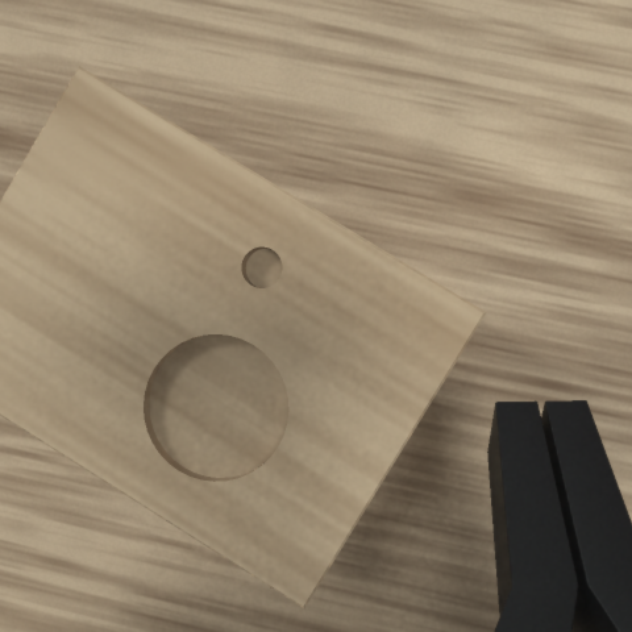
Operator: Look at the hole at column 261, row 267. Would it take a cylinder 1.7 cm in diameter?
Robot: No.
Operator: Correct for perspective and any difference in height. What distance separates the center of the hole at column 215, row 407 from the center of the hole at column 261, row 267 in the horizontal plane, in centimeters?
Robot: 2.9 cm.
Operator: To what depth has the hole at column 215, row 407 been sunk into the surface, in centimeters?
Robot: 0.4 cm.
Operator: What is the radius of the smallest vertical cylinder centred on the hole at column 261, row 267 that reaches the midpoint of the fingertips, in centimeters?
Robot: 5.6 cm.
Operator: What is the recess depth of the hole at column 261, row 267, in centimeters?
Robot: 0.4 cm.
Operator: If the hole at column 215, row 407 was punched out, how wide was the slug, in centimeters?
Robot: 2.9 cm.
